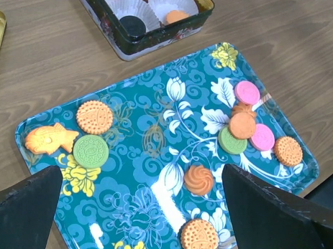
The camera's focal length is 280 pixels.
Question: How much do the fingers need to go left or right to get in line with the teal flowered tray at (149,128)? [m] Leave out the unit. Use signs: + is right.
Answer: +0.010

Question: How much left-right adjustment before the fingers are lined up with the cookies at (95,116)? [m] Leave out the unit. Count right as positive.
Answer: -0.061

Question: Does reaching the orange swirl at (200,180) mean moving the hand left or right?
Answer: right

